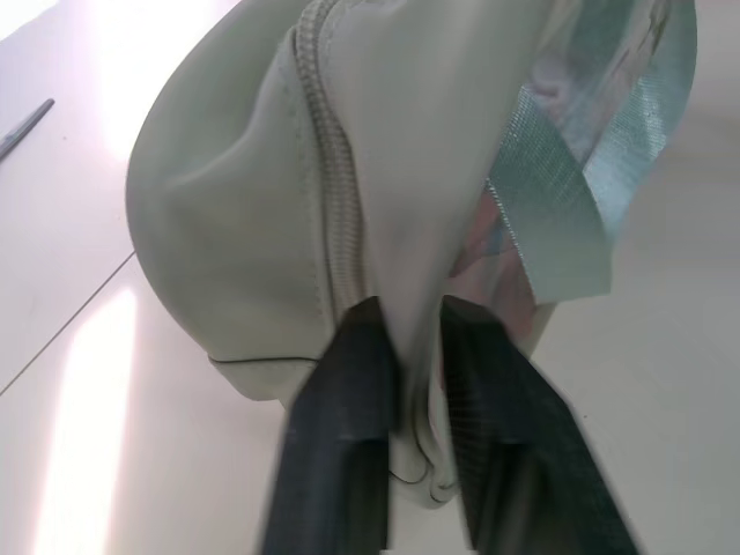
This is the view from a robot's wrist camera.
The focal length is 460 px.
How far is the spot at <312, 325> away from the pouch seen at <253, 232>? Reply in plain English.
The distance of the spot at <312, 325> from the pouch seen at <253, 232> is about 0.028m.
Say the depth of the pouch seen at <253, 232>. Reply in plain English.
The pouch seen at <253, 232> has a depth from the camera of 0.099m.
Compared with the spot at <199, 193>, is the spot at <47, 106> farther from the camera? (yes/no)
Yes
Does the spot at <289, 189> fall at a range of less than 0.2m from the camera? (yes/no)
Yes
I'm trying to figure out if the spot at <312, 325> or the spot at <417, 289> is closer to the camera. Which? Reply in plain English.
Of the spot at <312, 325> and the spot at <417, 289>, the one in front from the camera's view is the spot at <417, 289>.
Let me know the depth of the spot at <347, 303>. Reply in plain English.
Relative to the camera, the spot at <347, 303> sits at a depth of 0.102m.
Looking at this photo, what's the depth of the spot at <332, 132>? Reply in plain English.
In this image, the depth of the spot at <332, 132> is roughly 0.083m.
